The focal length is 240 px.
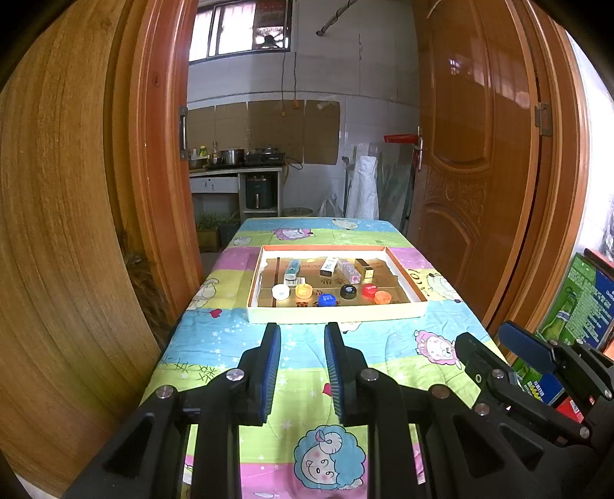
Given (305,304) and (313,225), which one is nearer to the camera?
(305,304)

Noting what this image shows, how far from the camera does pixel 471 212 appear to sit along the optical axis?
68.2cm

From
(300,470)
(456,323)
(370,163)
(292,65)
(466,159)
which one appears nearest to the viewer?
(300,470)

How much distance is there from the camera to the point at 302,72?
1722 mm

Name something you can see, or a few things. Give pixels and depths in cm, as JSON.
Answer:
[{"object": "shallow tray", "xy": [333, 314], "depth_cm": 35.7}]

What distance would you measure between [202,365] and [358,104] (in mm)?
2472

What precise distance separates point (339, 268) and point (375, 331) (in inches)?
7.57

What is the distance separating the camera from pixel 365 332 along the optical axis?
34.5 cm

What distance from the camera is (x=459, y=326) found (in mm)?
348

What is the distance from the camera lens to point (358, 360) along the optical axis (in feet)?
0.29

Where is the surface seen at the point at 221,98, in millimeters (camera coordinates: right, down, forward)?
(-829, -1712, 1809)

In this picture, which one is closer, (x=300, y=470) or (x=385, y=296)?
(x=300, y=470)

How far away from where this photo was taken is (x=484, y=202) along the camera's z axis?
59.6 centimetres

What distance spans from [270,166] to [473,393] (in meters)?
1.84

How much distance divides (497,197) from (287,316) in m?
0.71

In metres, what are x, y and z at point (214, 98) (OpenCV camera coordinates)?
(-0.913, -1.726, 1.801)

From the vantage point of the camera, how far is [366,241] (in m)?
0.67

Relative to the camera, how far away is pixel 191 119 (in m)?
1.89
